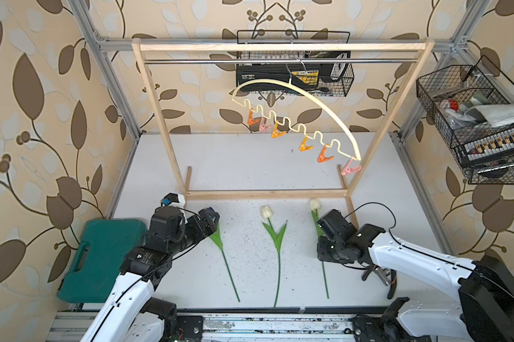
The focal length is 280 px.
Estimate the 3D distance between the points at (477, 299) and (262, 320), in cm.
53.7
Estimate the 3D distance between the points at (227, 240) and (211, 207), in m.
0.133
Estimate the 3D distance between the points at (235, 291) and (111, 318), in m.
0.418
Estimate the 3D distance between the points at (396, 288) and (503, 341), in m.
0.425
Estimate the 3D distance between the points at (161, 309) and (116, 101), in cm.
80.5
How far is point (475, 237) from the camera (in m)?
0.866
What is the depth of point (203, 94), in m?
1.104
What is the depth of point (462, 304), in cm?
43.8
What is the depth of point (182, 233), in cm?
63.0
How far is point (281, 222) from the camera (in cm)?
96.6
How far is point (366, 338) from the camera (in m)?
0.739
